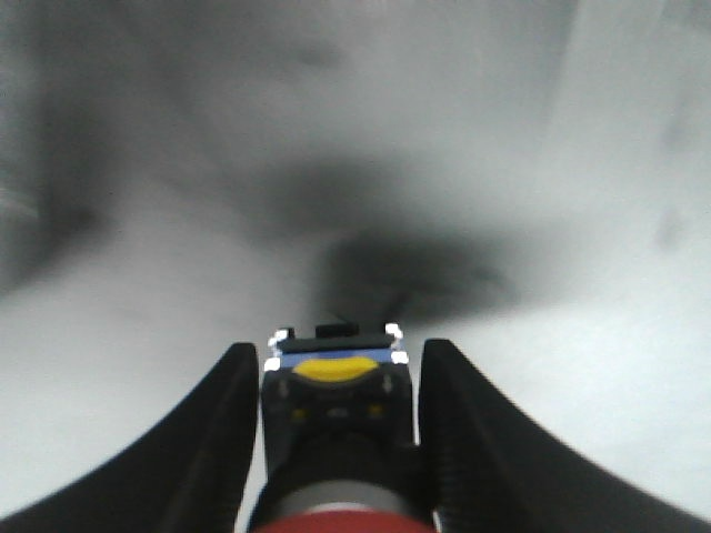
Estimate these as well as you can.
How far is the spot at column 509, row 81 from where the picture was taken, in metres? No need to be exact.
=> 0.13 metres.
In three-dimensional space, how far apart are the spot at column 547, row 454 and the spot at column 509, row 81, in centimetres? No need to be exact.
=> I get 8 centimetres.
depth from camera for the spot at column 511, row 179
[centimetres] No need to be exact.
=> That's 13 centimetres.
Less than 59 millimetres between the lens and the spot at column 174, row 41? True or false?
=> false
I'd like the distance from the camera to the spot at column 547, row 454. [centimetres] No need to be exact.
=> The camera is 8 centimetres from the spot at column 547, row 454.
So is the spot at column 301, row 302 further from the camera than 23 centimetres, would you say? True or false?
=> false
